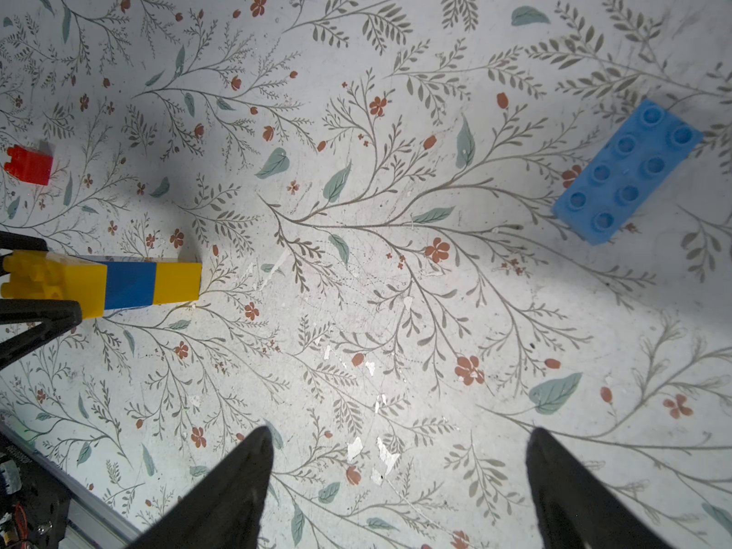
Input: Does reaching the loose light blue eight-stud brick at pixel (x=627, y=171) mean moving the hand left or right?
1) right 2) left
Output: 1)
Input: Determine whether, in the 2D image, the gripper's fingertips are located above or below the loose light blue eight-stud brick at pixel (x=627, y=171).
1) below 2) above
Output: 1)
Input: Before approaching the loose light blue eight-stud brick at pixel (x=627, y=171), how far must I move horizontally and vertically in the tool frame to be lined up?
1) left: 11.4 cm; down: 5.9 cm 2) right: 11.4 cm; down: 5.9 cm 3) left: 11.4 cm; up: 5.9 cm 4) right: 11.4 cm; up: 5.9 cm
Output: 4)
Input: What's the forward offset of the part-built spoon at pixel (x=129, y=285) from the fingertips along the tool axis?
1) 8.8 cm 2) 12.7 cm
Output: 2)
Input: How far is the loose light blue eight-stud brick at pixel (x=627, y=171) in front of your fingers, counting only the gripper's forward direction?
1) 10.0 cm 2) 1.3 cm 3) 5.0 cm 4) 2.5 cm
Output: 1)
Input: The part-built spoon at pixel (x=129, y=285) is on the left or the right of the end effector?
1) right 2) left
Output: 2)
